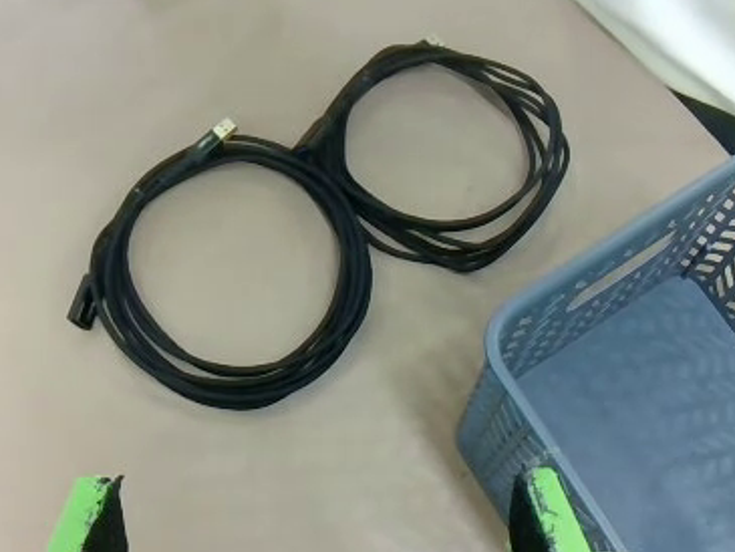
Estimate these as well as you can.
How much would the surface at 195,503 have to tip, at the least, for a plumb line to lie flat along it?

90°

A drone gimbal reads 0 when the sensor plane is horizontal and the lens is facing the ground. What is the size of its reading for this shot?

27°

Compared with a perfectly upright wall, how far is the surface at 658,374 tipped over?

90°

